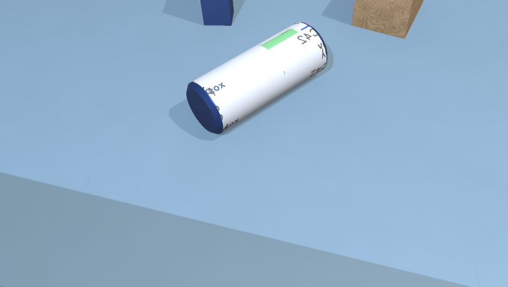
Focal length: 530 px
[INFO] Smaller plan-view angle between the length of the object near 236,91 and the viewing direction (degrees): 55°
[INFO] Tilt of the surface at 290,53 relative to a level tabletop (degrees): 33°
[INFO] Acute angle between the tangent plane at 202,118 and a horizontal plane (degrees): 90°
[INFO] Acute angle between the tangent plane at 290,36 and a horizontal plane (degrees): 0°
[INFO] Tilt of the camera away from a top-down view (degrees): 40°
